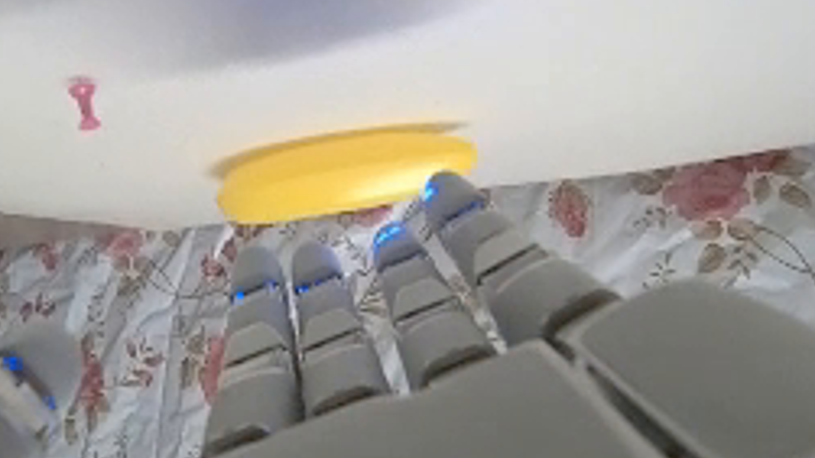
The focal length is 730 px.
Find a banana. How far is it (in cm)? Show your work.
Position in the image: (342, 170)
Edge pixels: (219, 192), (475, 150)
Size in pixels = √((475 - 219)² + (192 - 150)²) = 259 px
Real size ≈ 13.5 cm
Depth = focal length × real size / size in pixels = 730 × 13.5 / 259 = 38.1 cm
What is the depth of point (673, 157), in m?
0.546
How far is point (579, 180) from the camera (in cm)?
62.8
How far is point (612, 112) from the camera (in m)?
0.377
